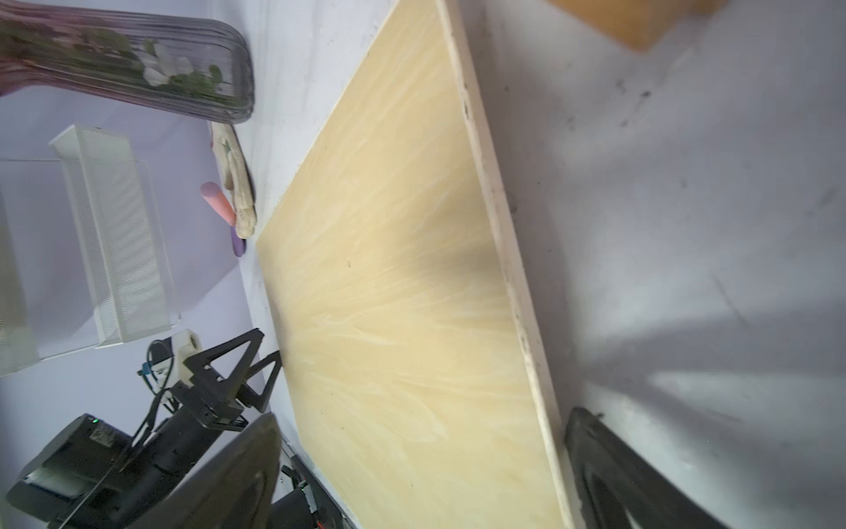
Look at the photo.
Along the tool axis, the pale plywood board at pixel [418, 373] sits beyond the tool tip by 5.4 cm.
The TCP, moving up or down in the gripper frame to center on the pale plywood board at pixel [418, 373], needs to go 3.4 cm down.
